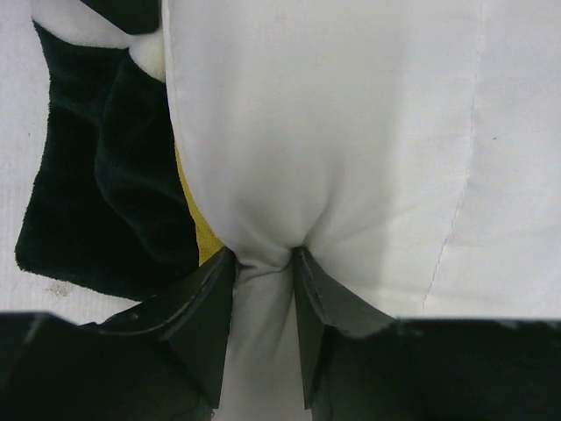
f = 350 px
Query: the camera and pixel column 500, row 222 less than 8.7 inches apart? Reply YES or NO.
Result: YES
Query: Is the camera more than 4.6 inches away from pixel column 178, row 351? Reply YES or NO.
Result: NO
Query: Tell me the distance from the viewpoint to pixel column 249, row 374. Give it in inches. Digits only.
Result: 5.7
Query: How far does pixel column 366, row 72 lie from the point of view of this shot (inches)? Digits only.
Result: 5.6
